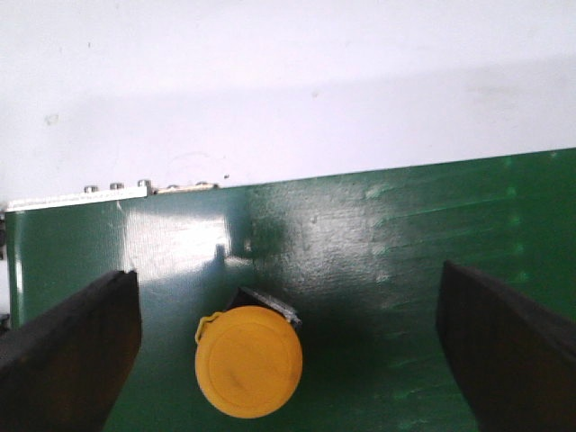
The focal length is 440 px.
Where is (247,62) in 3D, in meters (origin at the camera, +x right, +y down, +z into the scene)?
(-0.029, -0.095, 0.311)

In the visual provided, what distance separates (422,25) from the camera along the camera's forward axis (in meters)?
0.318

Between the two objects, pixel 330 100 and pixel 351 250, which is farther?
pixel 330 100

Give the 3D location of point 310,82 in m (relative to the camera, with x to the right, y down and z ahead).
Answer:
(0.015, -0.080, 0.310)

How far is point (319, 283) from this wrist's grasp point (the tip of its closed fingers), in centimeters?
11.9

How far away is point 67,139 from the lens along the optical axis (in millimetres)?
298

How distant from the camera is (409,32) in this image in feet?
1.039

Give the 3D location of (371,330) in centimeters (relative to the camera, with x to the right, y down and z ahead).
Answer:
(4.3, 6.9, 23.1)

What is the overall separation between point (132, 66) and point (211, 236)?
15.0cm

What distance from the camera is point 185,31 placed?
1.027ft

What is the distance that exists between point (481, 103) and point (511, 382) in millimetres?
263

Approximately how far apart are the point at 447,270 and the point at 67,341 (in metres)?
0.087

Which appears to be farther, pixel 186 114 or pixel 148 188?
pixel 186 114

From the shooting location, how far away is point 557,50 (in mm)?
316

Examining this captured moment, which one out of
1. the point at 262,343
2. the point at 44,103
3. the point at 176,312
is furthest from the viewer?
the point at 44,103

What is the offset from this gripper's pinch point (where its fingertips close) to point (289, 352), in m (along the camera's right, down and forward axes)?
(0.001, 0.021, 0.039)

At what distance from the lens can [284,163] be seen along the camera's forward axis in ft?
0.982

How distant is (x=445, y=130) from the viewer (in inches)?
12.07

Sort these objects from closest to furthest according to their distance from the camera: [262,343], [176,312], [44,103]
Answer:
[262,343]
[176,312]
[44,103]

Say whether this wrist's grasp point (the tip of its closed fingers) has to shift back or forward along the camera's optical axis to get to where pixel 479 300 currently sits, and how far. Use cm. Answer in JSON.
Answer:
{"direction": "back", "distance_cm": 2.0}

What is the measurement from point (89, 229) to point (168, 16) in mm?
167

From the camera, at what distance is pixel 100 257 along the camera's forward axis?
0.230m

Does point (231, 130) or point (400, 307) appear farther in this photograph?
point (231, 130)

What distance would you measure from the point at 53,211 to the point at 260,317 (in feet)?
0.452

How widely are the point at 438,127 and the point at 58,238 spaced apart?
9.62 inches

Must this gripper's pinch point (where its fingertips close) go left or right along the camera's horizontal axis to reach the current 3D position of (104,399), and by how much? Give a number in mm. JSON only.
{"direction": "left", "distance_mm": 39}

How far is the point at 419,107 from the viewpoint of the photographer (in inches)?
12.15
